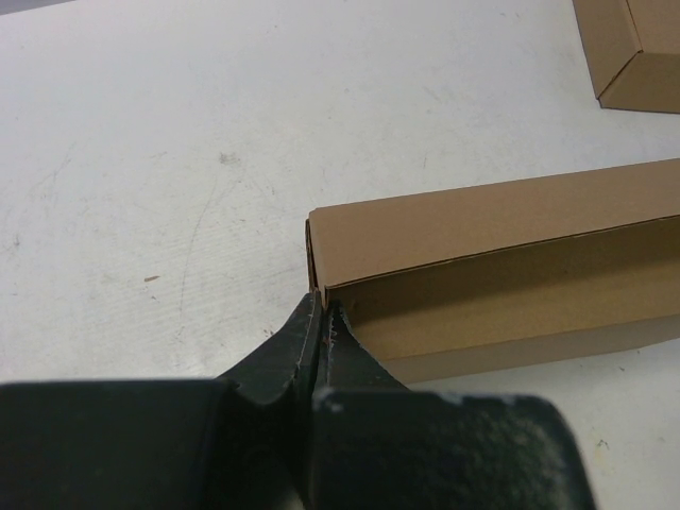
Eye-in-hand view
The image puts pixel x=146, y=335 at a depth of 13.0 inches.
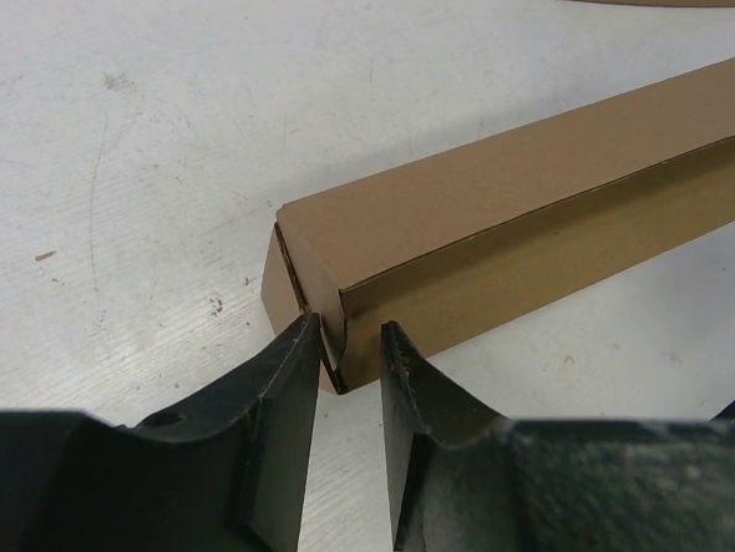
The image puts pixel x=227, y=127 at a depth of 13.8 inches.
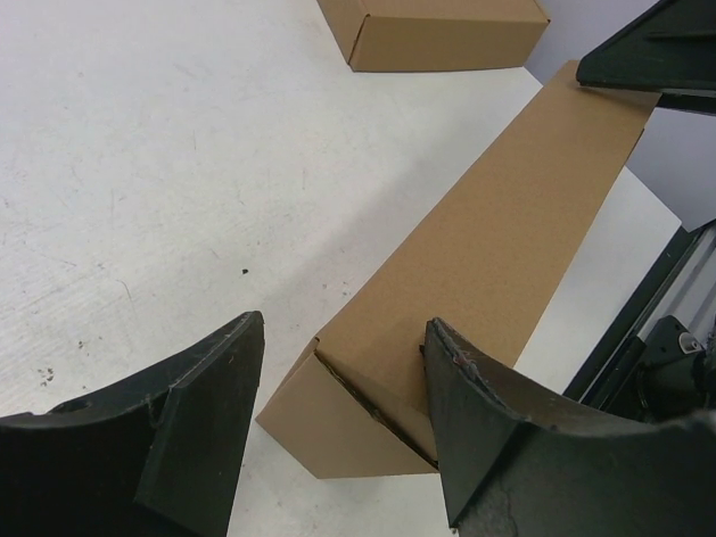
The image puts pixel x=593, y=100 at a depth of 9.5 inches.
